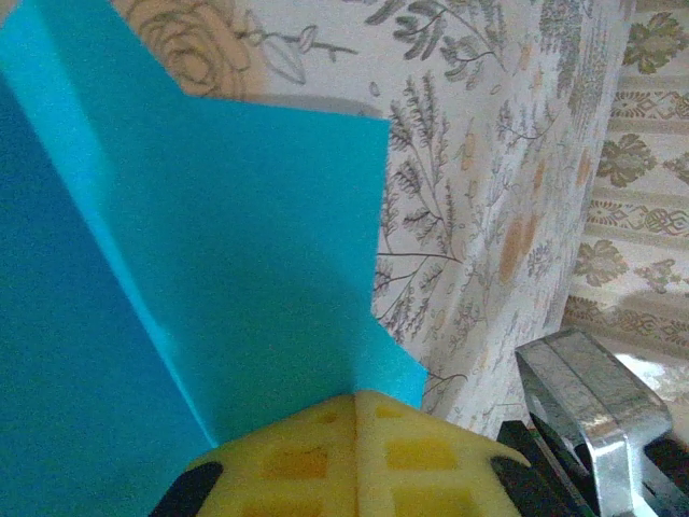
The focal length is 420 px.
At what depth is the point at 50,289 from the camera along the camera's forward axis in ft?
0.165

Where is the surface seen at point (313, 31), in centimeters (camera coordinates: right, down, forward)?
(-0.7, -4.4, 8.0)

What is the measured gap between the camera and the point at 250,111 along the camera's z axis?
68 millimetres

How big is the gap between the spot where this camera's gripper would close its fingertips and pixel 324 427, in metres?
0.020

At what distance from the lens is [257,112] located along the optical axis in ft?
0.228

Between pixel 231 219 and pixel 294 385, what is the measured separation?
0.036 metres

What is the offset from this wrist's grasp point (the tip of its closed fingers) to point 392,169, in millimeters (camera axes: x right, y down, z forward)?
(10, -59, 22)

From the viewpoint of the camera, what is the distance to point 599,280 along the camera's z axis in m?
0.589

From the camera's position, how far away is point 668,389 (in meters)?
0.560

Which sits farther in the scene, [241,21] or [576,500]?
[576,500]

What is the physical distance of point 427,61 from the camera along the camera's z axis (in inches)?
4.64

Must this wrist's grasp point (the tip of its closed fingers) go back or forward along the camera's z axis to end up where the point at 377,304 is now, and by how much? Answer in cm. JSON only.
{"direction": "forward", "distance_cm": 3.2}

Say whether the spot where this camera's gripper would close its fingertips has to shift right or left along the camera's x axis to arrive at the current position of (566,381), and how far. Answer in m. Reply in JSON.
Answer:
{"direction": "right", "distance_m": 0.062}

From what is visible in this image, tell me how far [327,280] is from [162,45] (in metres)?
0.051

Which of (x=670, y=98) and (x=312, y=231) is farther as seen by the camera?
(x=670, y=98)

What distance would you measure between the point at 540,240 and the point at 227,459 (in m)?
0.302

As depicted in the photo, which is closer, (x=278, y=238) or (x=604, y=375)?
(x=278, y=238)

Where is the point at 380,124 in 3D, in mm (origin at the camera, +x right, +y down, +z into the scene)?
(8, -32, 99)

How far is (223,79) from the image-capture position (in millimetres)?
67

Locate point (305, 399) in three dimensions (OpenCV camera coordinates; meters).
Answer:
(-0.009, 0.028, 0.085)

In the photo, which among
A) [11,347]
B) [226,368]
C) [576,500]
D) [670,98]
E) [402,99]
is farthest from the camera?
[670,98]

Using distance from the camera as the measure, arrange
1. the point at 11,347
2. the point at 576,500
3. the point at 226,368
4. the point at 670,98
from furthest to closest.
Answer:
the point at 670,98 > the point at 576,500 > the point at 226,368 > the point at 11,347

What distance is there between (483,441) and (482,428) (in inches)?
10.01

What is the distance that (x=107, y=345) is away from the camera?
5.7 centimetres

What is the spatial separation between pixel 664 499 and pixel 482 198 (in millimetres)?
119

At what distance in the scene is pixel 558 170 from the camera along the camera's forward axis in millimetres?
309
